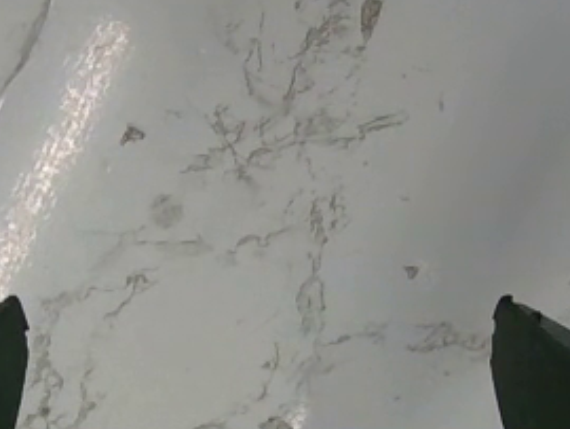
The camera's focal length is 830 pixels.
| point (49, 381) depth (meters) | 0.336 |
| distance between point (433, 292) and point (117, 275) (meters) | 0.123 |
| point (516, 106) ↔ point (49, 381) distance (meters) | 0.213 |
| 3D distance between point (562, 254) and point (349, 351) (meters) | 0.087 |
